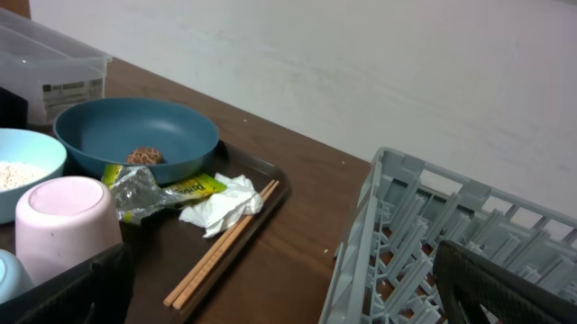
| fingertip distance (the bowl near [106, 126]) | 436 mm |
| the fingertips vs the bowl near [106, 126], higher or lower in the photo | lower |
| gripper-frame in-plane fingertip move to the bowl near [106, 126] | left by 268 mm, then down by 61 mm |
